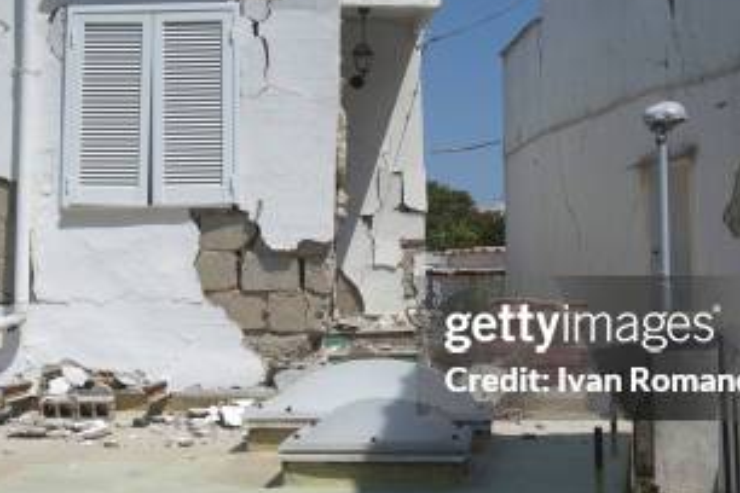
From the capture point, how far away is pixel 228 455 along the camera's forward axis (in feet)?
25.0

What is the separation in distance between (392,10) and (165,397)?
4.81 m

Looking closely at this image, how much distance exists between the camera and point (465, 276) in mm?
26906

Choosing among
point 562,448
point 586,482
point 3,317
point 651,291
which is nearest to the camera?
point 586,482

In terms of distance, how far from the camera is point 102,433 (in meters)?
8.48

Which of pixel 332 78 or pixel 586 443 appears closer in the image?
pixel 586 443

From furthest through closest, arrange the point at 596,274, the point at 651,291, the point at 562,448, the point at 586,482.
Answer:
the point at 596,274 > the point at 651,291 > the point at 562,448 > the point at 586,482

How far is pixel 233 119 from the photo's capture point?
31.6 feet

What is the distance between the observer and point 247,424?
7.76 metres

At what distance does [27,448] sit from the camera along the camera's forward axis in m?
7.94

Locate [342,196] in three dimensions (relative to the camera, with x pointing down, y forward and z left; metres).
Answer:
(-0.45, 11.06, 0.25)

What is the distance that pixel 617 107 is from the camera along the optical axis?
45.7 feet

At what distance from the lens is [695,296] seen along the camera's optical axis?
474 inches

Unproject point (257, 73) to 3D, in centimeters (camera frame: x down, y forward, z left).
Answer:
(-137, 968, 89)

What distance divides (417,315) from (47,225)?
3819mm

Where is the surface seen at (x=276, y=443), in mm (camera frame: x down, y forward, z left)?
(1219, 7675, 581)

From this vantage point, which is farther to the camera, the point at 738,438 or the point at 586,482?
the point at 738,438

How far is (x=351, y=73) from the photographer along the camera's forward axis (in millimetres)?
12608

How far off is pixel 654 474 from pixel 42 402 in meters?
4.39

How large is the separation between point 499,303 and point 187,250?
3176mm

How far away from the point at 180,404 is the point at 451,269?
20.2 m

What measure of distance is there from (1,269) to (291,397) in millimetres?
3110

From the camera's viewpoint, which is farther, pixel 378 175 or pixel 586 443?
pixel 378 175
